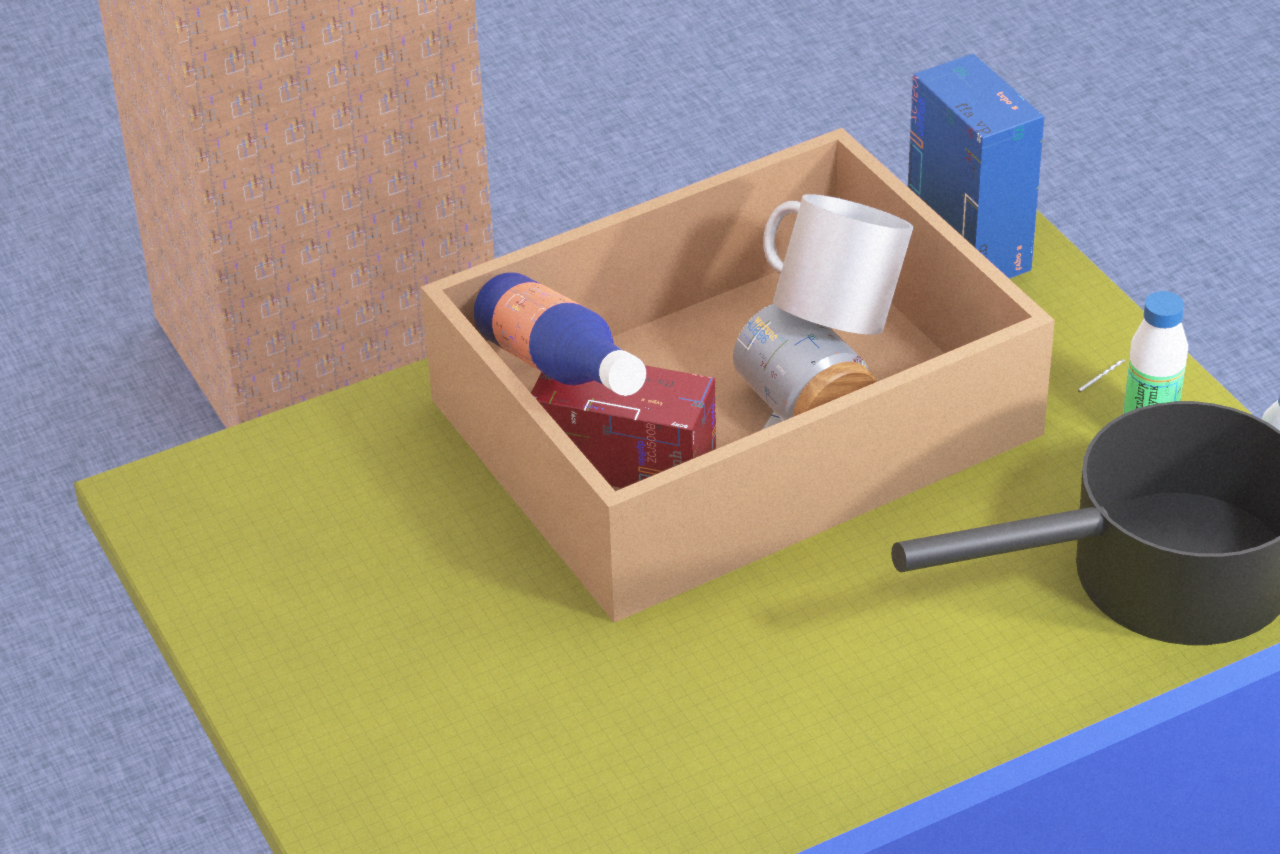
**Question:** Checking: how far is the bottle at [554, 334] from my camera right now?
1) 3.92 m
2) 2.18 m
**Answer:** 2)

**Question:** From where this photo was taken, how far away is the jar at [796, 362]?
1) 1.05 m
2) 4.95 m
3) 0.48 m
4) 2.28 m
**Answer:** 4)

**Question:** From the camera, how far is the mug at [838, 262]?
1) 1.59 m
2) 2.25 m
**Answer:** 2)

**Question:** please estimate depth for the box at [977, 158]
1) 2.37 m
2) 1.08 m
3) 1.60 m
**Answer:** 1)

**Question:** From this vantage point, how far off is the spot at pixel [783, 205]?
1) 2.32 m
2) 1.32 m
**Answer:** 1)

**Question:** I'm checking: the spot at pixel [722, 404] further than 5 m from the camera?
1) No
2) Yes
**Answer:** 1)

